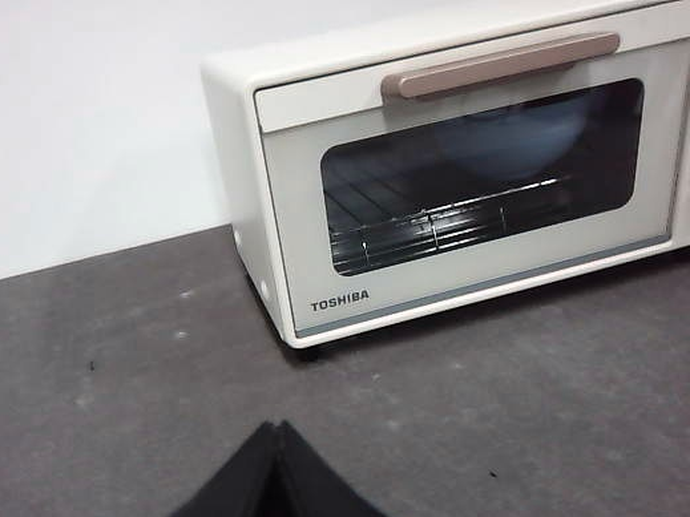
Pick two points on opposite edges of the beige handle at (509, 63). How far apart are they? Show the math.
Actual size: about 13.9 cm
Edges: (381, 91), (618, 40)
Apparent size = sqrt((618 - 381)^2 + (91 - 40)^2) = 242 px
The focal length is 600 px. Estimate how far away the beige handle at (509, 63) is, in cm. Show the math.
Depth = focal length * actual size / apparent size = 600 * 13.9 / 242 = 34.5 cm
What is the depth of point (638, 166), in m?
0.411
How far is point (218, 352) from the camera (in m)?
0.480
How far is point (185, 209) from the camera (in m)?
0.710
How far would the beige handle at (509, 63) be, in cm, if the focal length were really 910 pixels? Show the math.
Depth = focal length * actual size / apparent size = 910 * 13.9 / 242 = 52.3 cm
